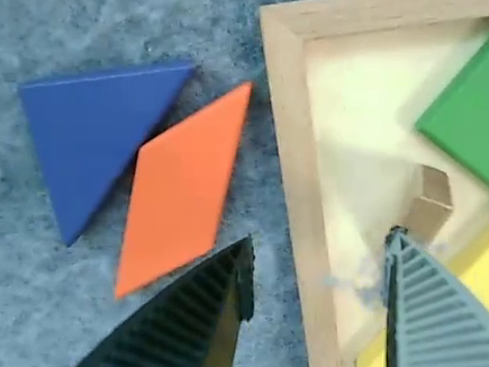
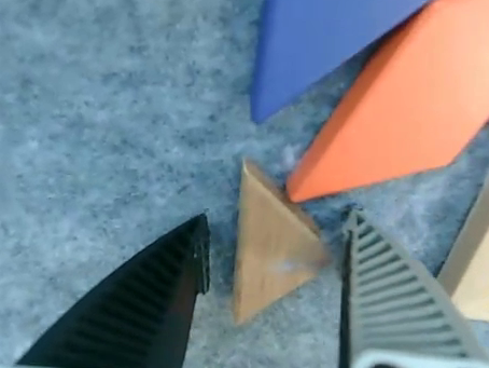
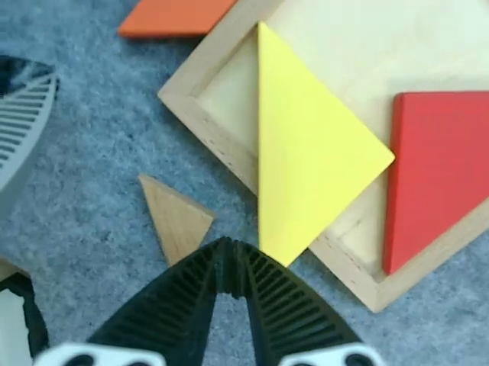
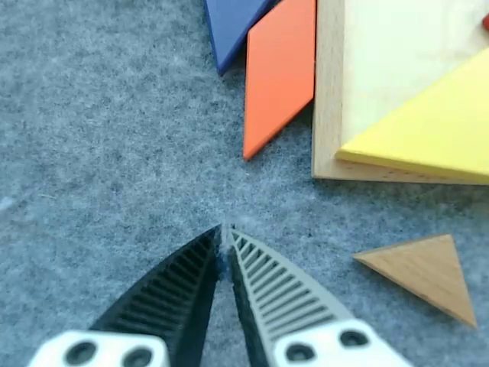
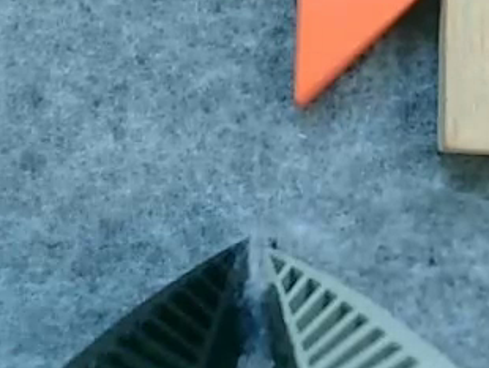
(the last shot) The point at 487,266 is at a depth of 13 cm.
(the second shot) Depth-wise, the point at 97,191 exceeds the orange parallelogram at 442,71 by 2 cm.
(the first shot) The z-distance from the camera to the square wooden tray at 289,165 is 14 cm.
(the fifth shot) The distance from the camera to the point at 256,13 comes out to 13 cm.
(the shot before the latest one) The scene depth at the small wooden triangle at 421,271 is 12 cm.
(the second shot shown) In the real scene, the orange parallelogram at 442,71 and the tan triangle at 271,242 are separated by 5 cm, point to point.
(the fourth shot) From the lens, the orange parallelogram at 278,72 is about 12 cm away.
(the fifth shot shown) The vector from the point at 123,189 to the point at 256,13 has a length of 4 cm.
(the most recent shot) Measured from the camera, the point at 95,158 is 14 cm away.
